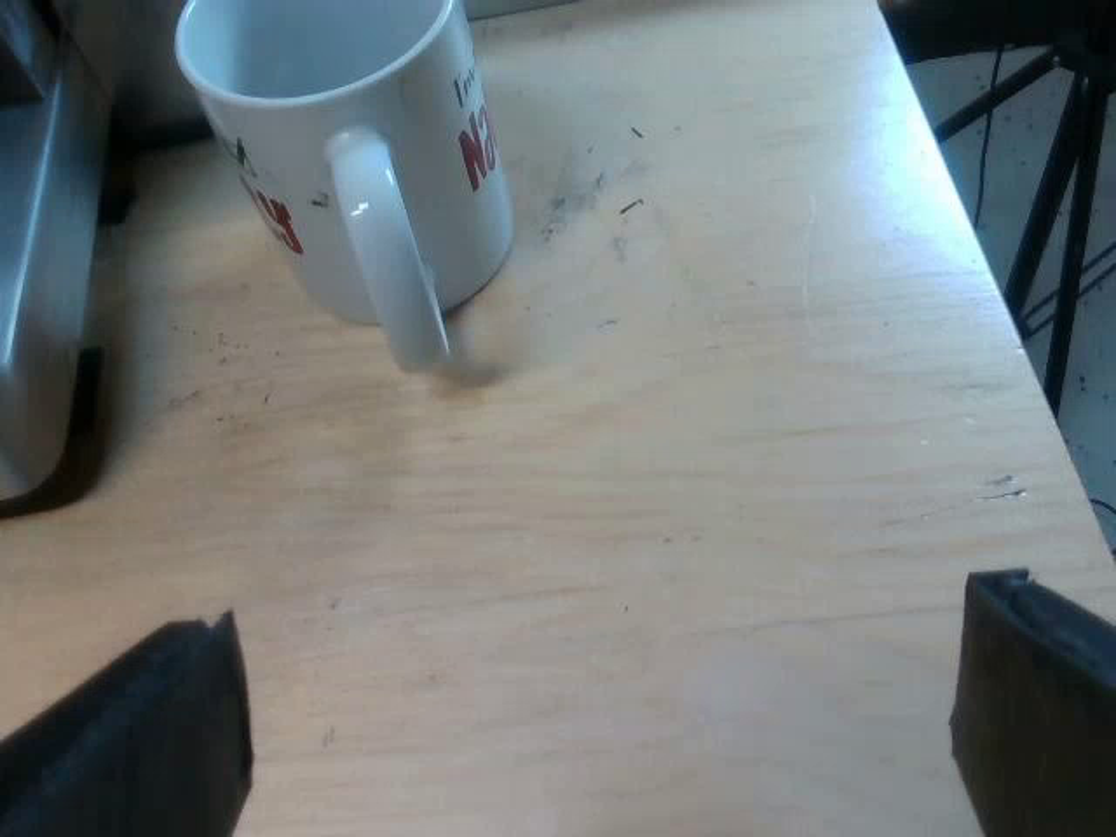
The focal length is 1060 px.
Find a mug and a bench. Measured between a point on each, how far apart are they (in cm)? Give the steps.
Mug: at (349, 157), depth ≈ 28.5 cm
Bench: at (698, 436), depth ≈ 32.2 cm
Difference across the image ≈ 12.2 cm
Depth difference = 32.2 - 28.5 = 3.7 cm
Straight-line distance = √(difference across the image² + depth difference²) = √(12.2² + 3.7²) = 12.7 cm
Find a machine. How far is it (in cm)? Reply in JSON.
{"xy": [35, 262], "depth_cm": 33.2}
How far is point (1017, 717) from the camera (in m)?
0.09
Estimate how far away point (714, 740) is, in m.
0.27
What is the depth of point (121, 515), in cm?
33.3
